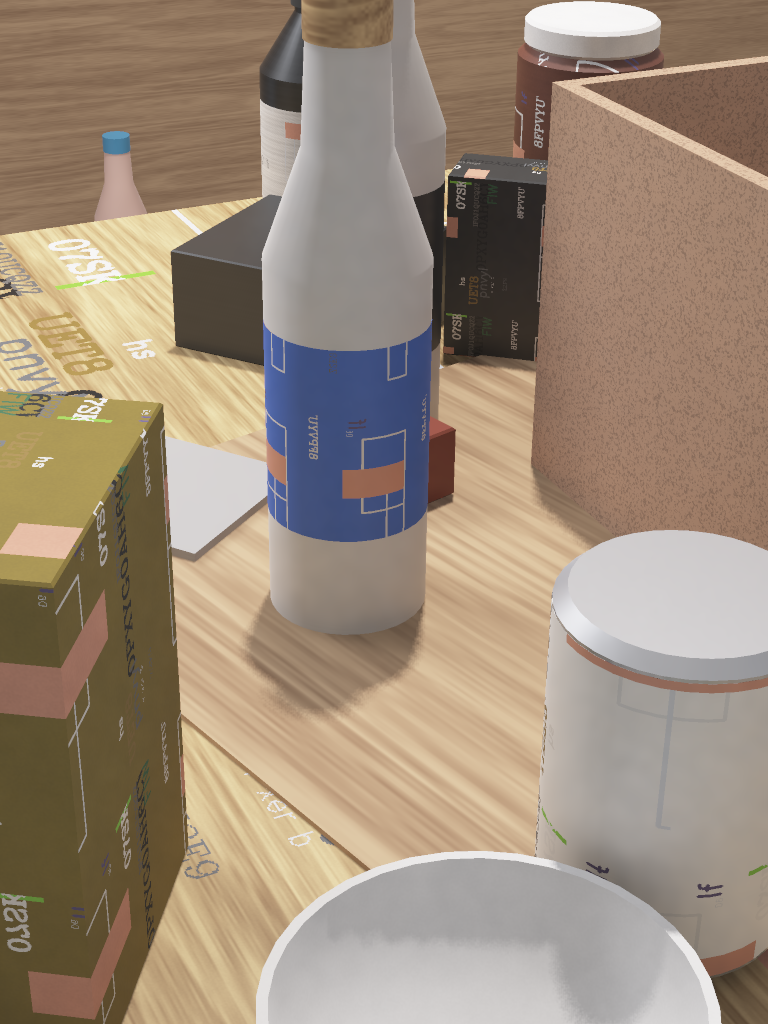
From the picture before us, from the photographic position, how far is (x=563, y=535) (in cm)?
71.9

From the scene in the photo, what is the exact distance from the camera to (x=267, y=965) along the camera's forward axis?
0.441 meters

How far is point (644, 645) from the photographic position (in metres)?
0.448

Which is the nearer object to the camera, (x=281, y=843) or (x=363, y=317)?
(x=281, y=843)

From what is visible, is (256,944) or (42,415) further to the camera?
(256,944)

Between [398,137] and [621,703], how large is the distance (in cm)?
34.3

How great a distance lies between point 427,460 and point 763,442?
121 millimetres

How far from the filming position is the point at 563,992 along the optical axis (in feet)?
1.557

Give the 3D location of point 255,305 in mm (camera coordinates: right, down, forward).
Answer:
(-63, -101, 854)

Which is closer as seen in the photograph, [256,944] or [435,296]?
[256,944]

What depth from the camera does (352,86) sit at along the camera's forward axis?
568 millimetres

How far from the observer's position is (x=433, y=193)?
29.33 inches

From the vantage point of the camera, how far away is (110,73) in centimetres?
312.2

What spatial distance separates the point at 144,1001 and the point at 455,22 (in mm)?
3054

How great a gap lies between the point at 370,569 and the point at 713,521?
12.9 centimetres

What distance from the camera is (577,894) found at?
47.3 cm

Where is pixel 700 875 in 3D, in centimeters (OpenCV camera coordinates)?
(8.5, 9.8, 47.3)

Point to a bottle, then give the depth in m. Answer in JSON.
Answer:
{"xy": [347, 344], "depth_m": 0.595}
